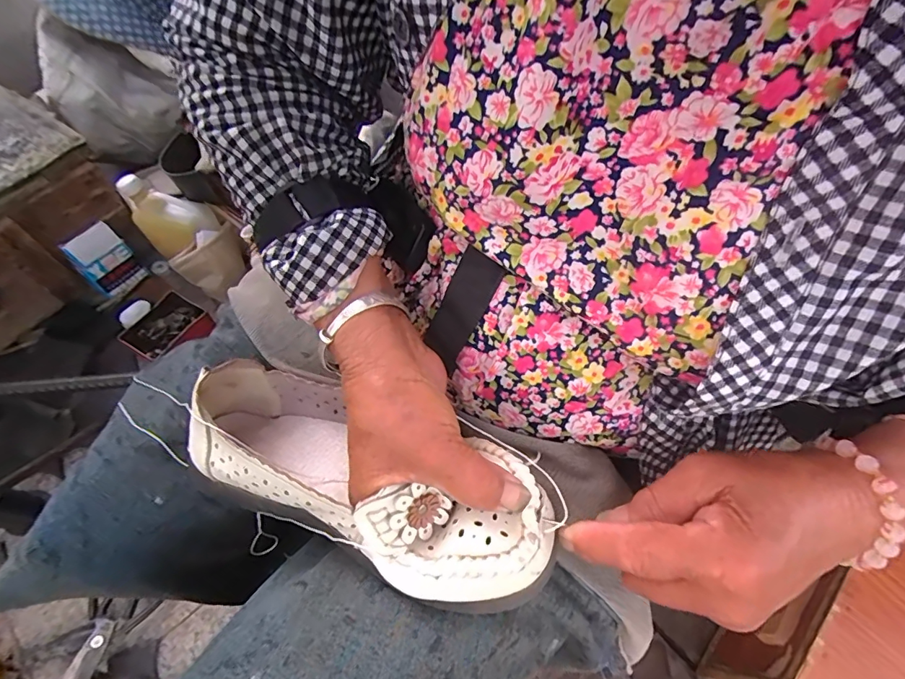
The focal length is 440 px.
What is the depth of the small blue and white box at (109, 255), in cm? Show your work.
Opposite edges: (79, 234), (131, 290)
Physical size parallel to the image plane ~ 10.9 cm
Size in the image = sqrt((131 - 79)**2 + (290 - 234)**2) = 76 px
Depth = focal length * physical size / size in the image = 440 * 10.9 / 76 = 63.1 cm
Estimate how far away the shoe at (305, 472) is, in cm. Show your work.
Opposite edges: (189, 423), (554, 553)
Physical size parallel to the image plane ~ 21.7 cm
Size in the image = sqrt((554 - 189)**2 + (553 - 423)**2) = 387 px
Depth = focal length * physical size / size in the image = 440 * 21.7 / 387 = 24.7 cm
